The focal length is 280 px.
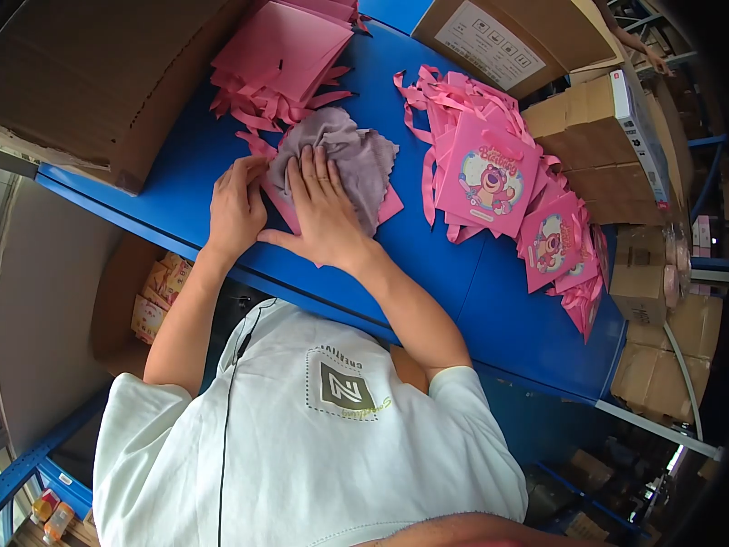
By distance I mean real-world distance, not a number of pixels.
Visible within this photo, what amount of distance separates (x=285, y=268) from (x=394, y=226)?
0.183 meters

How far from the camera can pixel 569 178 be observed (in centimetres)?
46.9

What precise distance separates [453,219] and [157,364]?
19.13 inches

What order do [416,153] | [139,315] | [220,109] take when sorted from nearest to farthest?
[220,109], [416,153], [139,315]

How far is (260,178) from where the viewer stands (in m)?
0.363

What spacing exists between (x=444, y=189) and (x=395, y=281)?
0.584 feet

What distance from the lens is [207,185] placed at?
1.139ft

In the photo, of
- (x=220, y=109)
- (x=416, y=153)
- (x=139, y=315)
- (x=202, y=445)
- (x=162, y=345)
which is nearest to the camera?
(x=202, y=445)

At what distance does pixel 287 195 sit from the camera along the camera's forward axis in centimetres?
36.7

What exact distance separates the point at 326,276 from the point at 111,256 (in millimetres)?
1065

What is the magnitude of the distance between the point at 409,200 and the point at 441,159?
0.288 feet

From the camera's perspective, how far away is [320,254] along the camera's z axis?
1.171ft

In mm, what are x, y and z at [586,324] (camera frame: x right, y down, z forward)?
(606, 129, 568)

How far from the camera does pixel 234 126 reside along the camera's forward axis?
1.177 ft

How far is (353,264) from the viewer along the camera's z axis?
1.178ft

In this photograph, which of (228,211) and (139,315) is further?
(139,315)

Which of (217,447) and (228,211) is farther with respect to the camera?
(228,211)

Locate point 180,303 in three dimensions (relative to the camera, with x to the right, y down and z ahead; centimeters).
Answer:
(-23.2, 3.8, 29.9)

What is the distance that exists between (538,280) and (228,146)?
63.1 centimetres

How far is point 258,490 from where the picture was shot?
130 millimetres

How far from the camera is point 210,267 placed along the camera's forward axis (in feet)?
1.018

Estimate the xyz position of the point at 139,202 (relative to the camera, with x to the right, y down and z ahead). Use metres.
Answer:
(-0.342, -0.113, 0.319)

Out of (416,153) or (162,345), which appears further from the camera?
(416,153)
